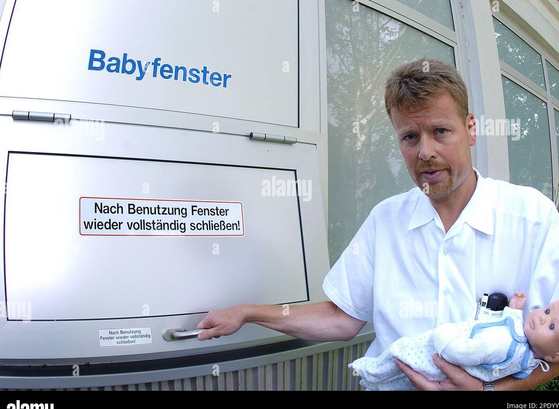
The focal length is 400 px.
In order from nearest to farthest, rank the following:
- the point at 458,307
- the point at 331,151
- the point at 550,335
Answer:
the point at 550,335, the point at 458,307, the point at 331,151

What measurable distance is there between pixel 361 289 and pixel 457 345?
1.48 ft

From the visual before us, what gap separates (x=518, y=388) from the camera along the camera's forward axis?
1.17m

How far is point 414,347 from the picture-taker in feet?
3.97

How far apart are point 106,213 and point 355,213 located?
1.46 meters

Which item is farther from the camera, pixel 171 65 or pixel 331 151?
pixel 331 151

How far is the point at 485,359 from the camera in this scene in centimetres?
110

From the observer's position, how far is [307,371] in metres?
1.72

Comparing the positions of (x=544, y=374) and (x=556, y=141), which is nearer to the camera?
(x=544, y=374)

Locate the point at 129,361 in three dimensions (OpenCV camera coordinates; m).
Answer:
(-0.51, 0.54, 1.36)

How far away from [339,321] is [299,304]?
0.18 metres

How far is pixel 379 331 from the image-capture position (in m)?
1.44

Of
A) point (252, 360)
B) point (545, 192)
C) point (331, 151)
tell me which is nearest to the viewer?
point (252, 360)

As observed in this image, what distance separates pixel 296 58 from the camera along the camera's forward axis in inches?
73.7

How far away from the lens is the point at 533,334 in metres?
1.12

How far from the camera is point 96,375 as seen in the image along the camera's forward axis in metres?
1.29

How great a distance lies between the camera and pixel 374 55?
258 cm

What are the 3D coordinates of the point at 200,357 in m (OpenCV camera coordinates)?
(-0.29, 0.57, 1.47)

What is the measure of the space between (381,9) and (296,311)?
208cm

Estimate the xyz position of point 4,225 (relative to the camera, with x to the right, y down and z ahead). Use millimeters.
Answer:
(-854, 66, 1246)

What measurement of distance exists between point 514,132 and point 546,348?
3978 mm

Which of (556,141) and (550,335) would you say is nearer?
(550,335)
